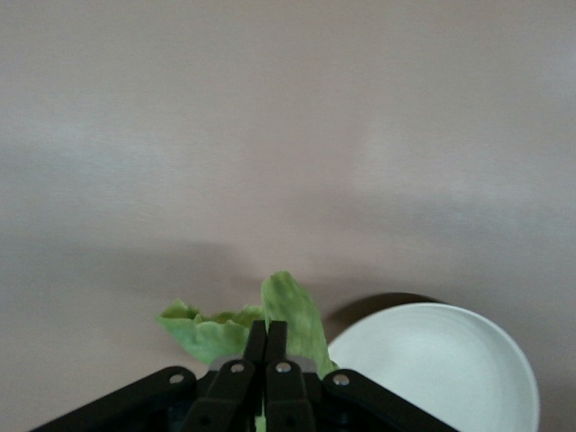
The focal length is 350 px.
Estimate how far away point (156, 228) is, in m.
0.29
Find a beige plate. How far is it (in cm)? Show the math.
Pixel: (441, 369)
Endpoints: (366, 317), (539, 410)
Apparent size = sqrt((539 - 366)**2 + (410 - 317)**2) = 196 px
True size ~ 16.6 cm
Depth = focal length * true size / apparent size = 350 * 16.6 / 196 = 29.6 cm
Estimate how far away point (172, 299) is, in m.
0.29
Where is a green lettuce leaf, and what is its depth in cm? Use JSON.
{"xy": [292, 310], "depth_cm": 17.1}
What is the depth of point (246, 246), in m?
0.29
